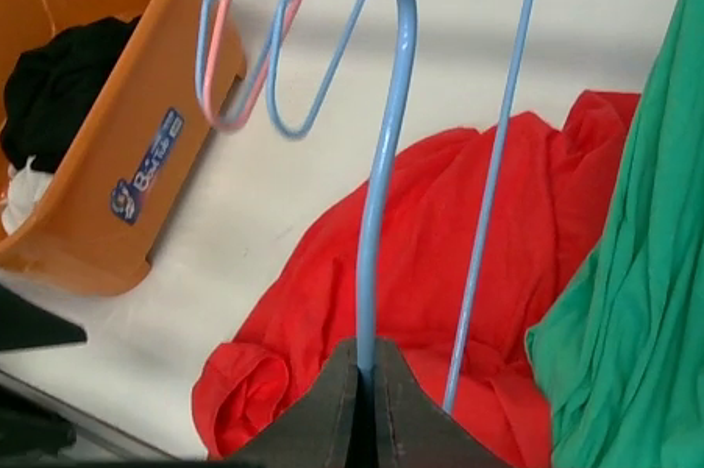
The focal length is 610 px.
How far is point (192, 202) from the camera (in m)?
0.655
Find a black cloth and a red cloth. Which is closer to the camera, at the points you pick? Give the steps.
Black cloth: pixel (55, 81), depth: about 58.5 cm
Red cloth: pixel (559, 175), depth: about 49.2 cm
Depths: 49.2 < 58.5
Closer to the camera: red cloth
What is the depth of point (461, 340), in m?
0.482
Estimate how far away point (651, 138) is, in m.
0.370
